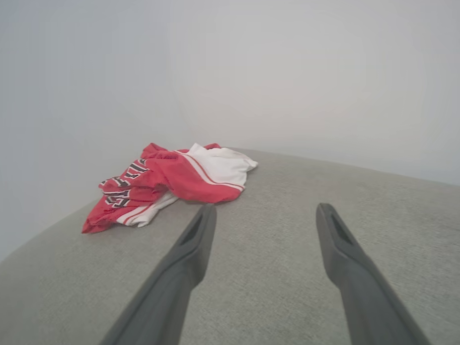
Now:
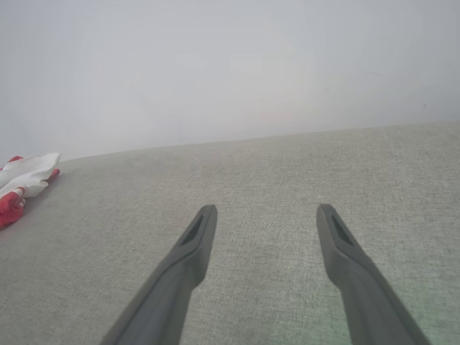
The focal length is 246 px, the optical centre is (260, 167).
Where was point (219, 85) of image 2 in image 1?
[396, 118]
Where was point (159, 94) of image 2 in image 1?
[326, 111]
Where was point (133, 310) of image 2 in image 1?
on the gripper
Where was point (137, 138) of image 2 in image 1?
[284, 144]
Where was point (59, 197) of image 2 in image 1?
[250, 192]
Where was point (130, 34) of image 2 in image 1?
[323, 53]
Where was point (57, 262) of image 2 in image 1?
[281, 265]
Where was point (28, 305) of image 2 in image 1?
[266, 300]
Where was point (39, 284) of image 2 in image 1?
[270, 281]
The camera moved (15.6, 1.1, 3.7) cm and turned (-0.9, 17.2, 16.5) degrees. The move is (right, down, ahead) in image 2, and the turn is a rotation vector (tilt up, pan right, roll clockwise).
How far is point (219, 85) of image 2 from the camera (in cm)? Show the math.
In image 1: (396, 118)
Lens distortion: small
With the camera's turn undone = (396, 118) rotated by (0.9, -17.2, -16.5) degrees = (295, 96)
Disparity in x = 295 - 219 = 76 px
Pixels from centre = 295 - 260 = 35 px
Depth = (focal length * move right - pixels from centre * move ahead) / disparity = (246 * 15.6 - 35 * 3.7) / 76 = (3837.6 - 129.5) / 76 = 3708.1 / 76 = 48.8 cm
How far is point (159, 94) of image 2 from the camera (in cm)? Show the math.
In image 1: (326, 111)
Lens distortion: small
With the camera's turn undone = (326, 111) rotated by (0.9, -17.2, -16.5) degrees = (233, 103)
Disparity in x = 233 - 159 = 74 px
Pixels from centre = 233 - 260 = -27 px
Depth = (focal length * move right - pixels from centre * move ahead) / disparity = (246 * 15.6 - (-27) * 3.7) / 74 = (3837.6 - (-99.9)) / 74 = 3937.5 / 74 = 53.2 cm
